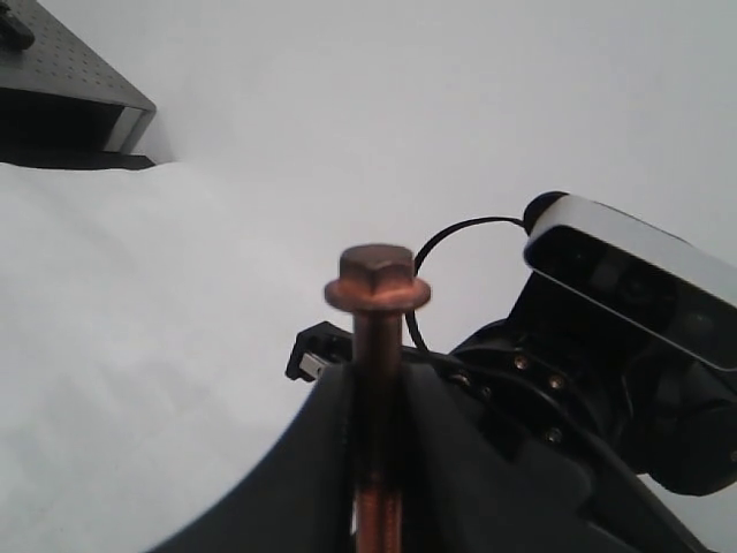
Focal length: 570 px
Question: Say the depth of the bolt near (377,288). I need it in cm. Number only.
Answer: 10.0

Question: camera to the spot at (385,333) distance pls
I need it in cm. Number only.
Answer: 10.2

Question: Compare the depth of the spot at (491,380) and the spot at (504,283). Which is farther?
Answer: spot at (504,283)

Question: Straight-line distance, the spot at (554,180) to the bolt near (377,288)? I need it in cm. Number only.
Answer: 64.6

